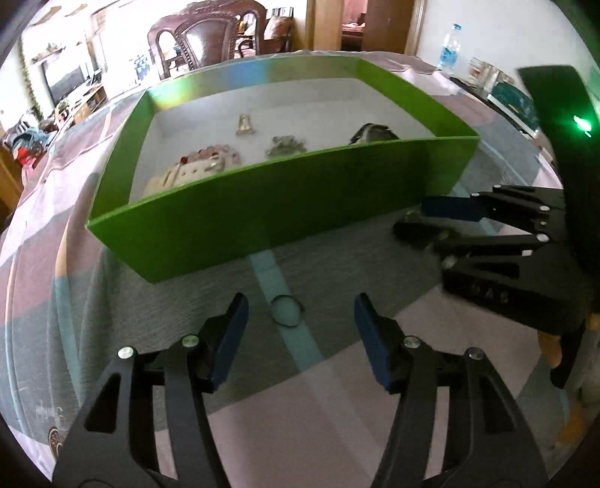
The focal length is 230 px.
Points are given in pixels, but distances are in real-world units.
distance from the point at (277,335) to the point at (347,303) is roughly 47 millimeters
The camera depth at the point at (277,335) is 125 millimeters.
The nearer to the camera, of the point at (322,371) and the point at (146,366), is the point at (146,366).
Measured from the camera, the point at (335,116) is 257 millimeters away.
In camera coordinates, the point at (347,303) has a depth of 137 millimeters.
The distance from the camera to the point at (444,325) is 126 millimeters.
